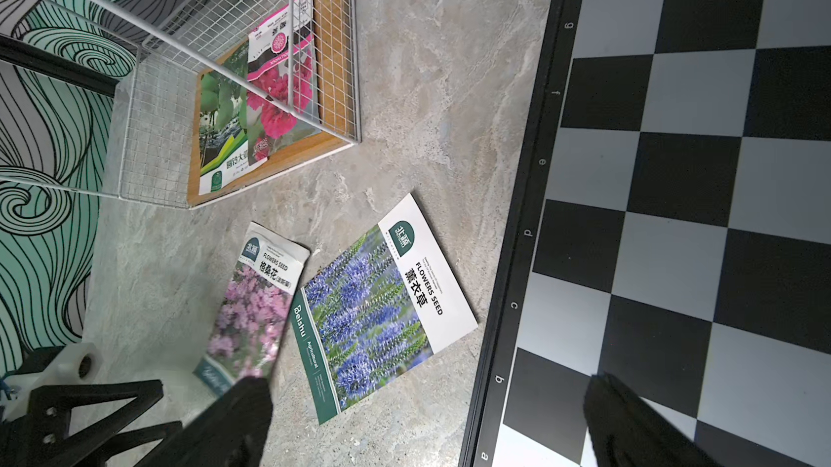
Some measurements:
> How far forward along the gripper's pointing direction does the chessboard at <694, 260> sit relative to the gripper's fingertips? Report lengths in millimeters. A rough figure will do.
67
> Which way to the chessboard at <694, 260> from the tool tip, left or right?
right
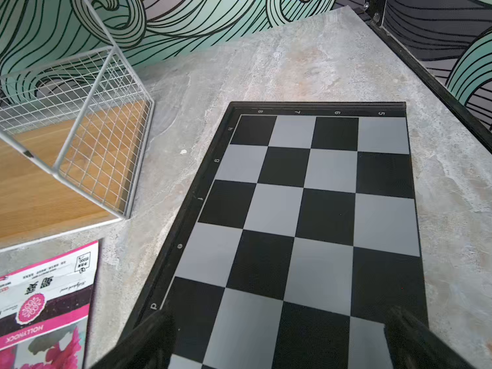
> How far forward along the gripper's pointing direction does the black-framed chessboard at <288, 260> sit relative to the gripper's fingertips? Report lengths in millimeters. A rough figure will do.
64
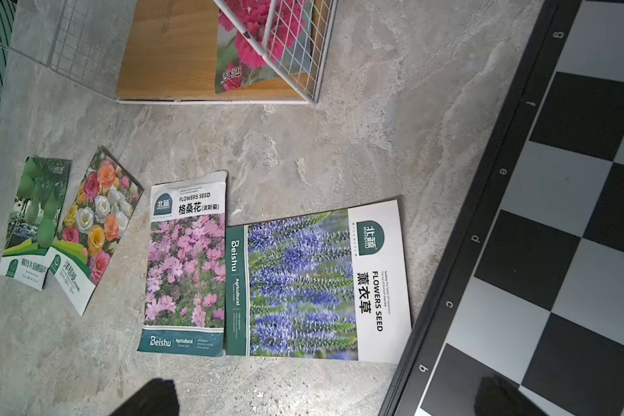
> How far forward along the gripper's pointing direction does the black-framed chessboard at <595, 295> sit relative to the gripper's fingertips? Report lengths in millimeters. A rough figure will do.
67
